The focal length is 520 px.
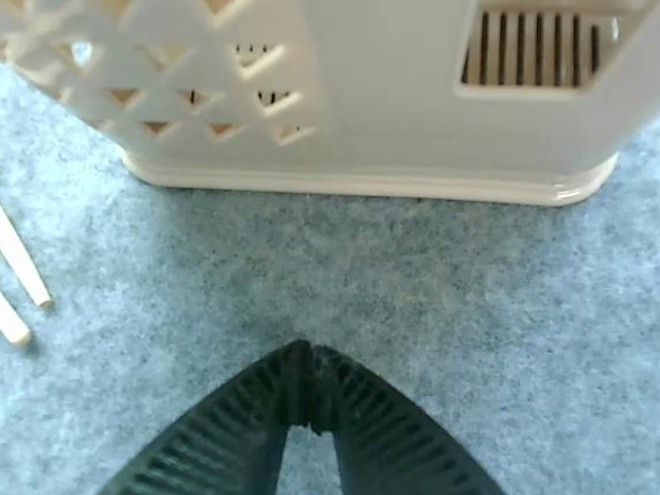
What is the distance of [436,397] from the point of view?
13.6 cm

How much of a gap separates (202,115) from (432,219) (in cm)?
6.8

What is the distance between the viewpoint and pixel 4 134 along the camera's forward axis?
16.9 centimetres

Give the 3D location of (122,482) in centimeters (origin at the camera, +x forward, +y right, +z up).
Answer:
(8.3, -3.3, -3.7)

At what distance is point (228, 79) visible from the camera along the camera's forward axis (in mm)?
98

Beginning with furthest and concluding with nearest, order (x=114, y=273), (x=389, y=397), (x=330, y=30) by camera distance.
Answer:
(x=114, y=273), (x=389, y=397), (x=330, y=30)

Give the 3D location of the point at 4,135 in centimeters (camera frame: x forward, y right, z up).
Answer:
(16.8, -10.2, 3.5)

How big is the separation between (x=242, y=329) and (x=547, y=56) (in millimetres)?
114

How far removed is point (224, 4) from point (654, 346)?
0.129 meters

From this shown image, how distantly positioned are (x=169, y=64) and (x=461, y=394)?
0.339 ft

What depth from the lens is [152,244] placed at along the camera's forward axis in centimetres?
15.5

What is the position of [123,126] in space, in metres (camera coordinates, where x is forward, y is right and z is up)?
(0.125, -0.048, 0.028)

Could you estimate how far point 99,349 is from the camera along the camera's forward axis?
0.150 m

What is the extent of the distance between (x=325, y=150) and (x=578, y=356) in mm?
84

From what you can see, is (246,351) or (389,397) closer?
(389,397)

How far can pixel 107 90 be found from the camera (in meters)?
0.108

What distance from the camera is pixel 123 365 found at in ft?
0.486

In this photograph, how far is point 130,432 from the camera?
0.471 ft

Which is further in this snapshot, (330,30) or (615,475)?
(615,475)

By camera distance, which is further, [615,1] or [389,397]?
[615,1]

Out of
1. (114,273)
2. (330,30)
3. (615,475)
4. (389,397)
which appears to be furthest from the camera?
(114,273)

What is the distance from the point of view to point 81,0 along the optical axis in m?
0.079

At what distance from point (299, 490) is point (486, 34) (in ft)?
0.439
